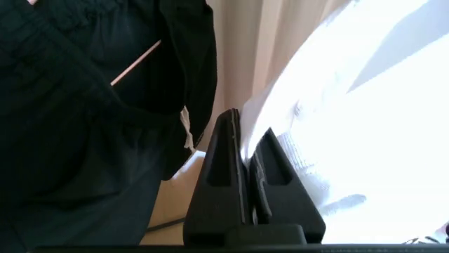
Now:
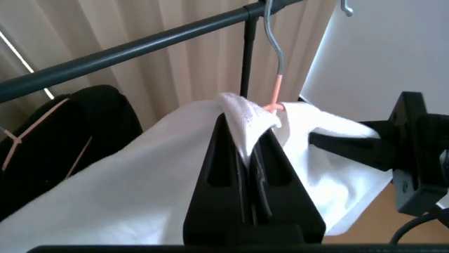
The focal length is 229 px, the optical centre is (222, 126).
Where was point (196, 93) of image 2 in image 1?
[274, 62]
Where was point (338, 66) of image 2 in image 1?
out of view
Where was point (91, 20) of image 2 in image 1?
out of view
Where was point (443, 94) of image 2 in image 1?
out of view
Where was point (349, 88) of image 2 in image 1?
out of view
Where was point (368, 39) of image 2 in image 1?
out of view
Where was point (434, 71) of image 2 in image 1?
out of view
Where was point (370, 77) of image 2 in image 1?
out of view
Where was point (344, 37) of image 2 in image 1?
out of view
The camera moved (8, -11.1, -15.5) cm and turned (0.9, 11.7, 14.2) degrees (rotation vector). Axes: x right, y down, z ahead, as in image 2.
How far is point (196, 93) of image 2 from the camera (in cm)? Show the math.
Same point in image 1: (274, 62)
Lens distortion: small
Without the rotation = (274, 62) rotated by (-0.9, -11.7, -14.2) degrees = (210, 62)
Parallax in y = 62 - 93 = -31 px
Pixels from centre = 62 - 126 = -64 px
Depth = (focal length * move down - pixels from centre * move ahead) / parallax = (229 * (-11.1) - (-64) * (-15.5)) / (-31) = (-2541.9 - 992) / (-31) = -3533.9 / (-31) = 114.0 cm
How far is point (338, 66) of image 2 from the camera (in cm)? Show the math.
Same point in image 1: out of view, so can't triangulate
Estimated depth ~ 135.5 cm
